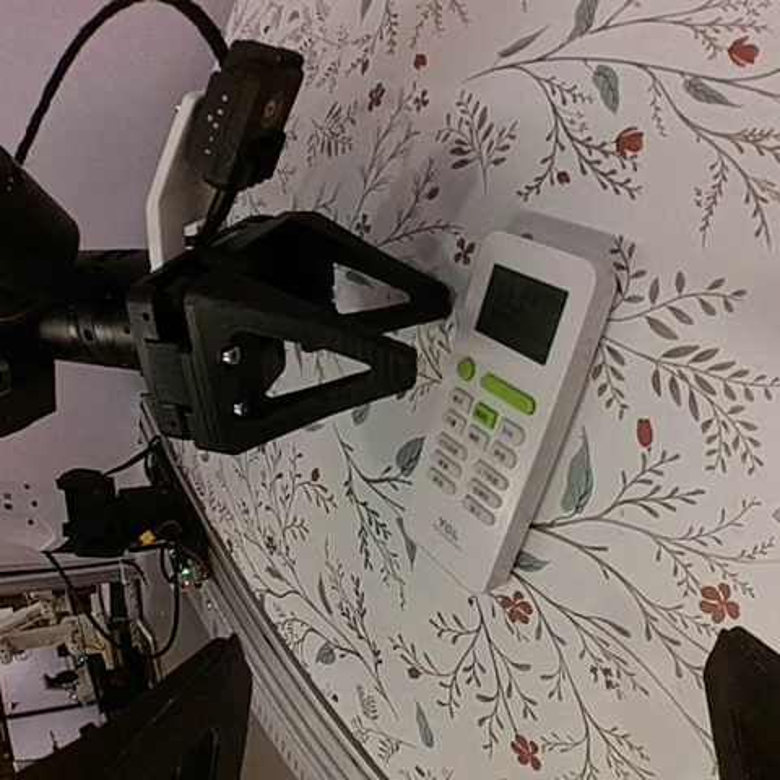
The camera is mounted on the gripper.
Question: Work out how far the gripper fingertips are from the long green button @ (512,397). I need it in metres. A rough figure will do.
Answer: 0.12

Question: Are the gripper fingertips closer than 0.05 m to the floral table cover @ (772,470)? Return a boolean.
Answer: False

